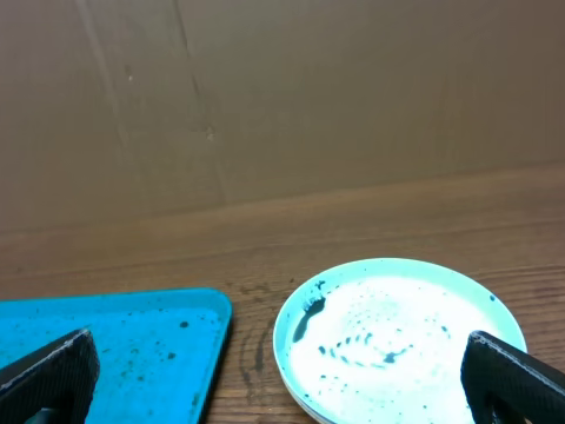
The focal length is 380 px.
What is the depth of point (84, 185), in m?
0.662
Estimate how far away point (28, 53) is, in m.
0.574
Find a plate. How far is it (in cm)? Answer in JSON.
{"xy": [377, 322], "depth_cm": 32.9}
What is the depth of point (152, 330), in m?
0.385
